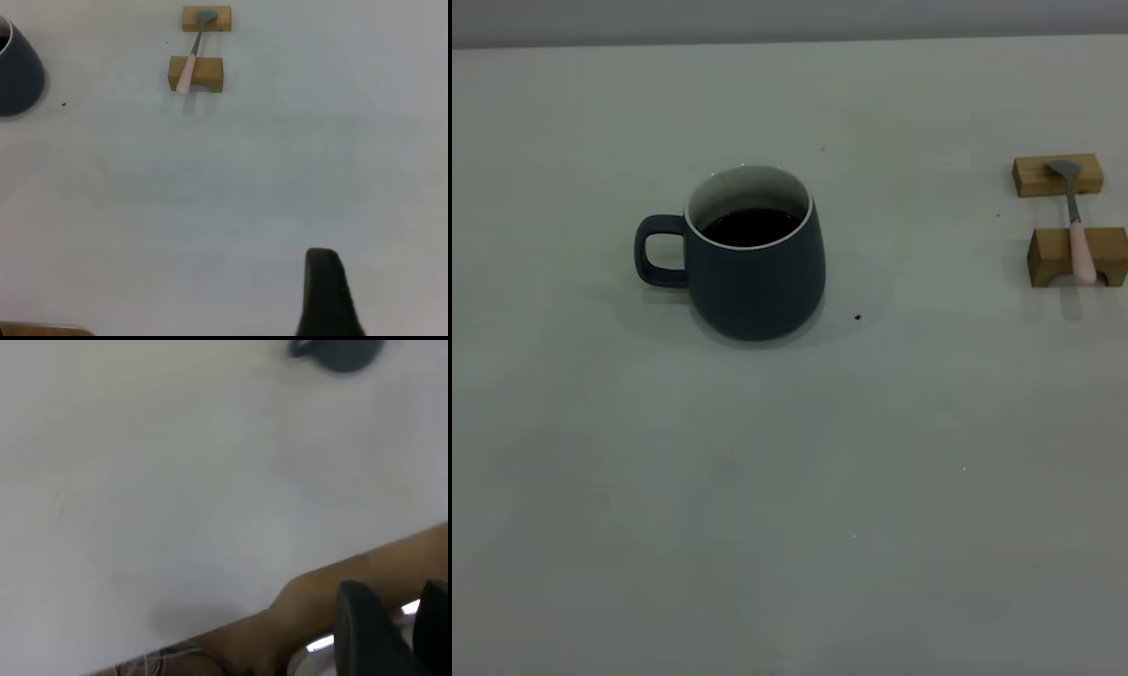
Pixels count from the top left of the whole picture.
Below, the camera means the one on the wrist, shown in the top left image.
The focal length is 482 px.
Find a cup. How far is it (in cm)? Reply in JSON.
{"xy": [12, 75], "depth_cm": 50.4}
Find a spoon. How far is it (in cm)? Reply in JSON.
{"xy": [190, 61], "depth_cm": 54.8}
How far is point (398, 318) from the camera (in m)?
0.442
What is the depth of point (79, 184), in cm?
50.7
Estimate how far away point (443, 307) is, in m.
0.447
